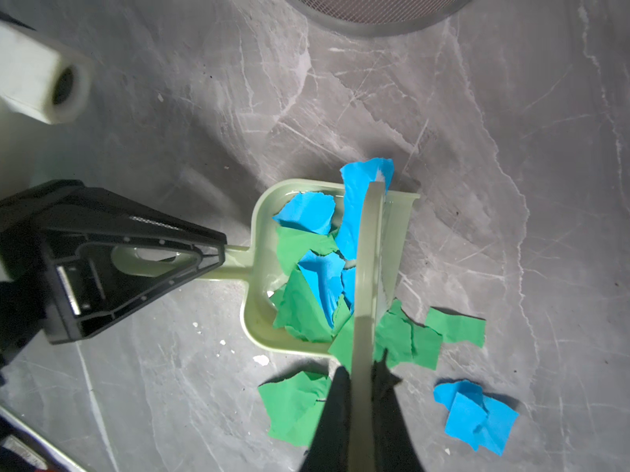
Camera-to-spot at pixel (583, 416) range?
~19.2 centimetres
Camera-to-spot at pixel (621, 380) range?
~18.2 centimetres
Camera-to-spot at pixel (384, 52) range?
~18.4 centimetres
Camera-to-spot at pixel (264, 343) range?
~20.3 centimetres
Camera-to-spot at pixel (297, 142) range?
~20.6 centimetres
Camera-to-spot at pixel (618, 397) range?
~18.4 centimetres
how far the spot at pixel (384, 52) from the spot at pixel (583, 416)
~31.6 centimetres
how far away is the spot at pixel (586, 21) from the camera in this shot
~15.3 centimetres
